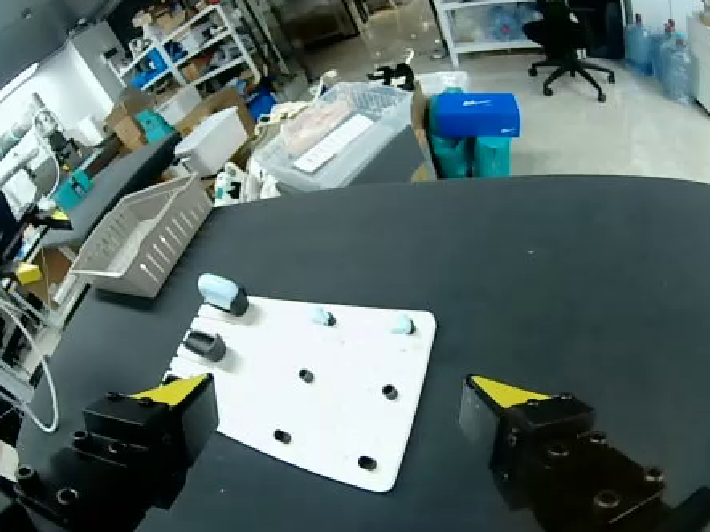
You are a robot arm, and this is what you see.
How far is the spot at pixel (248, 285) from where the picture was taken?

0.42 meters

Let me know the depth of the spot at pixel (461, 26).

2.32 meters

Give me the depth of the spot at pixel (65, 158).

1.05 meters

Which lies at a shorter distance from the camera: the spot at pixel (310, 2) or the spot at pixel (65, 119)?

the spot at pixel (65, 119)

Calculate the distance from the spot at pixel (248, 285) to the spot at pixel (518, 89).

2.34 meters

